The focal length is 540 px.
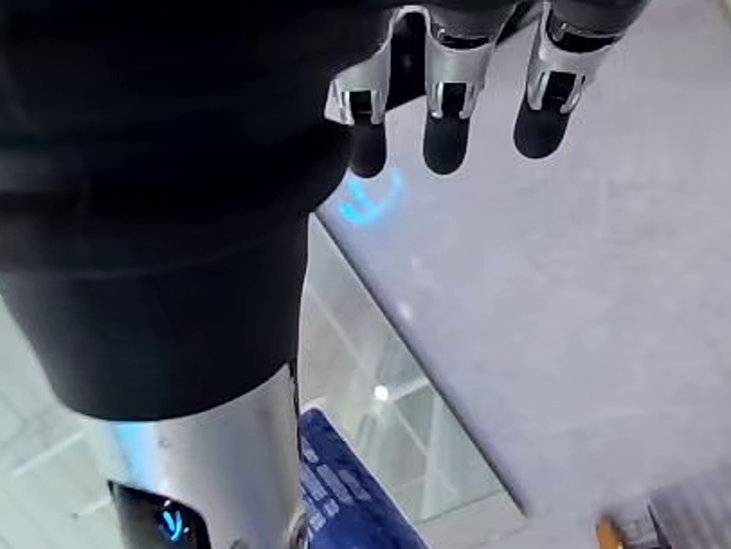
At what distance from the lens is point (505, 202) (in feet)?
1.44

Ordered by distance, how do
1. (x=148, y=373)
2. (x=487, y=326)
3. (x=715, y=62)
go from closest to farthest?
(x=148, y=373) → (x=715, y=62) → (x=487, y=326)

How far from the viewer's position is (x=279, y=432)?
0.08m

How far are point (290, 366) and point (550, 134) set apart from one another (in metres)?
0.14

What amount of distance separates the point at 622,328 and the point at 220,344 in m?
0.46

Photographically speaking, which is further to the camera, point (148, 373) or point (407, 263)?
point (407, 263)

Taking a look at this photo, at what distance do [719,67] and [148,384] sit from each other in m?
0.46

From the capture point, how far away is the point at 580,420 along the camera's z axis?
494 mm

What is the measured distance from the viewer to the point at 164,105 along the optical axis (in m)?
0.05

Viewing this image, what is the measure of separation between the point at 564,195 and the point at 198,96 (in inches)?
16.63

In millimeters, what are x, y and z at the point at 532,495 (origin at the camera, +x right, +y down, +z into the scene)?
(163, 217, 530)

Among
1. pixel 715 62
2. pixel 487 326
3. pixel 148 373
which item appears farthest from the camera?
pixel 487 326

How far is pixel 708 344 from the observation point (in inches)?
17.87

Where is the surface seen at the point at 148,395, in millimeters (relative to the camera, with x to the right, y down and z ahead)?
(-25, 14, 62)

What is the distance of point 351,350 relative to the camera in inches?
19.74

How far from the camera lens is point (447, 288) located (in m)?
0.47

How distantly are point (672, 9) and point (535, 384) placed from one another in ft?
1.02

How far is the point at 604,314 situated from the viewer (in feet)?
1.50

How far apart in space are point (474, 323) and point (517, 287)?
0.162ft

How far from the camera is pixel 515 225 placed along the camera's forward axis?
1.457 feet

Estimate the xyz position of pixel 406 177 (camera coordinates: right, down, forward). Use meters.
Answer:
(0.033, -0.080, 0.445)

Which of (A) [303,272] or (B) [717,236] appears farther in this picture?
(B) [717,236]

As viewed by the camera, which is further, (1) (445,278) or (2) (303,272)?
(1) (445,278)
